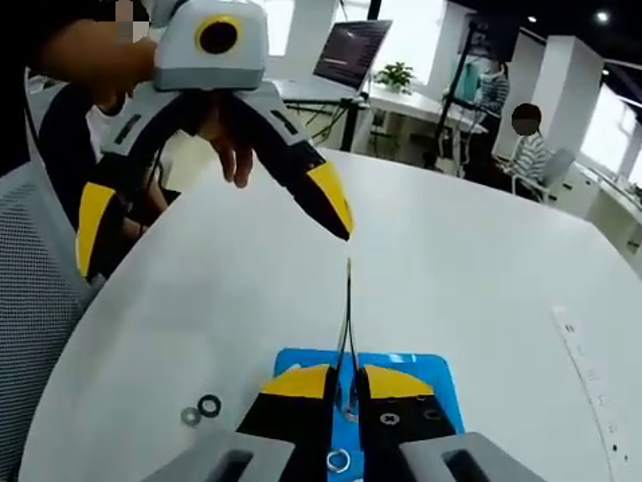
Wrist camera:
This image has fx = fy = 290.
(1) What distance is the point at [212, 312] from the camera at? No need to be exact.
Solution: About 25 centimetres
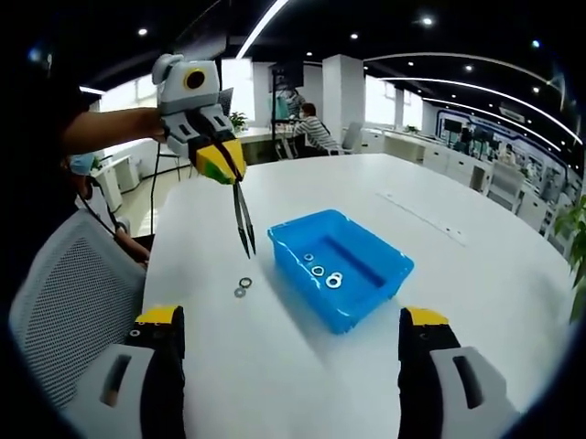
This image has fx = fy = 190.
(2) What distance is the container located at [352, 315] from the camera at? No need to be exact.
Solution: About 15 centimetres
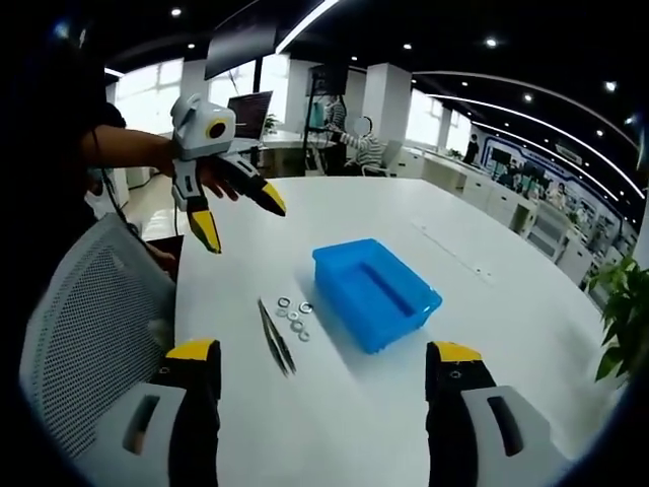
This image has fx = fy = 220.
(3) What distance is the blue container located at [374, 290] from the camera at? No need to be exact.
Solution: About 33 centimetres
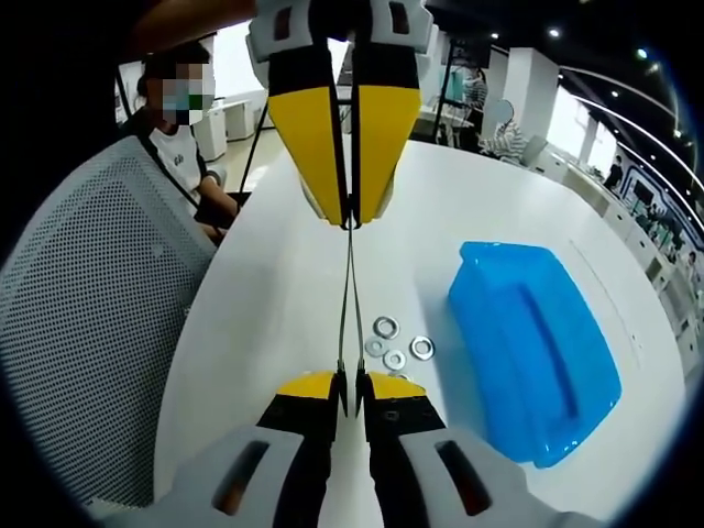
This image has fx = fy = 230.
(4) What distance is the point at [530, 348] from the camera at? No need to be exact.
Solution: About 15 centimetres
